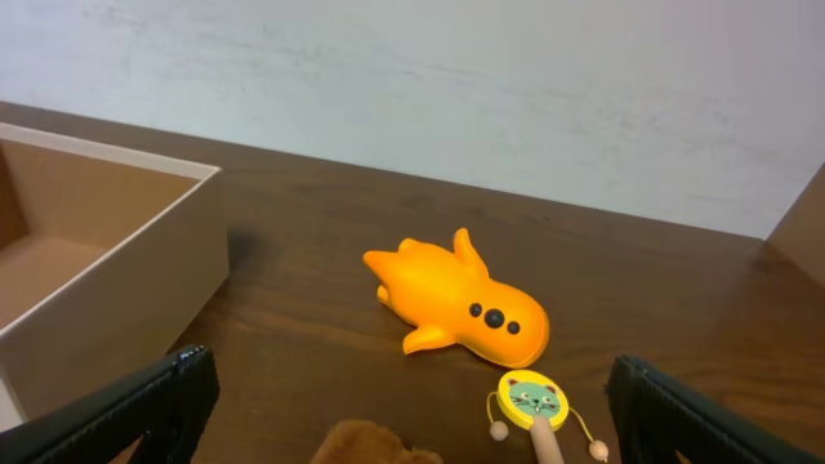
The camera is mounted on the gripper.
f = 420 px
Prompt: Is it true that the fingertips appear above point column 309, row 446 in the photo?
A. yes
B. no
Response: A

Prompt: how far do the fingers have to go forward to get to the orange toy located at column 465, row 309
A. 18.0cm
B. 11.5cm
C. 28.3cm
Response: A

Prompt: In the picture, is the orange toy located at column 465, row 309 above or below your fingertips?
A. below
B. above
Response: B

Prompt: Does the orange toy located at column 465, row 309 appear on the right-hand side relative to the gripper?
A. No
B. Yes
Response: B

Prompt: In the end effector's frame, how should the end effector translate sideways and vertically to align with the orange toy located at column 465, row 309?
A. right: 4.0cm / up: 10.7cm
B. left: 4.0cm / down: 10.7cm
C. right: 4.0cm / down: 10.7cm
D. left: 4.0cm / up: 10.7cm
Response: C

